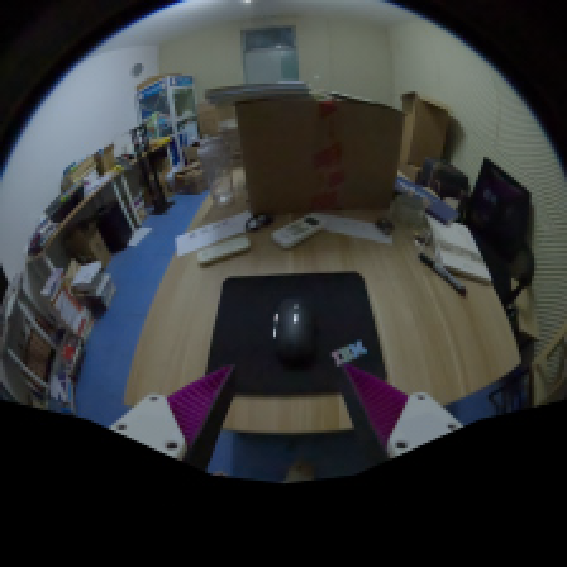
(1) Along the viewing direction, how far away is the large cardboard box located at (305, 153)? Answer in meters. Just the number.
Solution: 0.445
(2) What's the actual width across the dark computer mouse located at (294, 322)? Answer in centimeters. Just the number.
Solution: 5.5
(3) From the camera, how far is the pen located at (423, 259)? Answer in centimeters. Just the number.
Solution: 42.1
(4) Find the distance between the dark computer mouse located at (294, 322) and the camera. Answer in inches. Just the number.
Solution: 11.7
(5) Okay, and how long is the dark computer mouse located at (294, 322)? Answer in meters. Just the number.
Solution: 0.094
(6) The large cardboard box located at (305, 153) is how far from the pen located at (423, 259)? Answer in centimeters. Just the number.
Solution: 36.1
